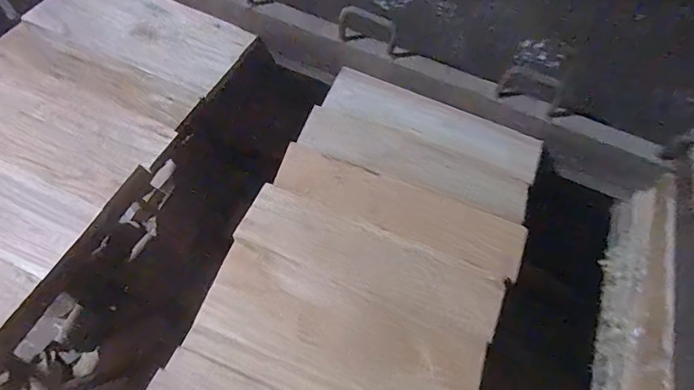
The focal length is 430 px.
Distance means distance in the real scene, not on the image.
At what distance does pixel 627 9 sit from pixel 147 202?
123.8cm

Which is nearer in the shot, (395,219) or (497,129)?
(395,219)

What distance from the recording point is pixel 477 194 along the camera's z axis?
763mm

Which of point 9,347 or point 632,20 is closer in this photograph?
point 9,347

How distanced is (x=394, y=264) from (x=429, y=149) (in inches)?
9.48

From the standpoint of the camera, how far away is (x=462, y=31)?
2.678ft

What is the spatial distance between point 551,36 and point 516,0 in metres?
0.091

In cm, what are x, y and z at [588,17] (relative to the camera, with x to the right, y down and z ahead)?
(42.0, -30.8, 75.1)

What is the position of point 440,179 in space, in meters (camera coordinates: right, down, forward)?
(0.167, -0.028, 0.774)

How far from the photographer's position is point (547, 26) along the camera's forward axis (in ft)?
2.542

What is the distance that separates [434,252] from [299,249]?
0.216 metres

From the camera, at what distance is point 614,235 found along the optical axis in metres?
0.852

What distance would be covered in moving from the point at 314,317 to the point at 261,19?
0.629m

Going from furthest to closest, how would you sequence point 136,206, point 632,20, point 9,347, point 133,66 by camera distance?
1. point 136,206
2. point 133,66
3. point 632,20
4. point 9,347

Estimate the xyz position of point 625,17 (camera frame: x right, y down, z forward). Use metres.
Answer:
(0.474, -0.302, 0.734)

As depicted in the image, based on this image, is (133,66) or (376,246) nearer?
(376,246)

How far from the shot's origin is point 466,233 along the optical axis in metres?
0.722

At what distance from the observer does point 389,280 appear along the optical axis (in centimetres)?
66.0

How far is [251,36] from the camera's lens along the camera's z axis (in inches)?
35.65

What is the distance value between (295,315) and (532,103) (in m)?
0.572

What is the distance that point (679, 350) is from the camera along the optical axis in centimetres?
59.6

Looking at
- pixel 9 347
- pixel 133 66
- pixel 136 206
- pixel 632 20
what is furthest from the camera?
pixel 136 206

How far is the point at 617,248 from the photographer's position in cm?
82.0
